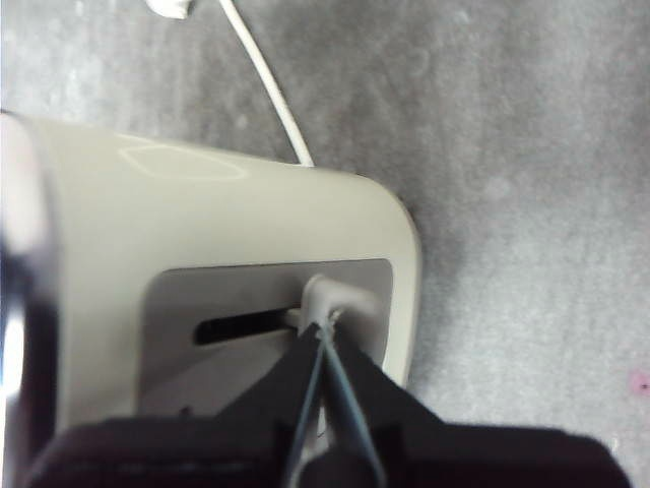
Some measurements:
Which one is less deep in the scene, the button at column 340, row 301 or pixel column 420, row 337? The button at column 340, row 301 is nearer the lens.
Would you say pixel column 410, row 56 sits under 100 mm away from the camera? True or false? False.
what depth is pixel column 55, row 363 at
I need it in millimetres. The depth is 93 mm.
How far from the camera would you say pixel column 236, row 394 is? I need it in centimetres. I'd estimate 13.2 cm.
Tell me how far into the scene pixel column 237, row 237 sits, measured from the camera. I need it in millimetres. Roughly 129 mm from the viewpoint.
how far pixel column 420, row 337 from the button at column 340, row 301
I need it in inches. Looks like 3.8 in.
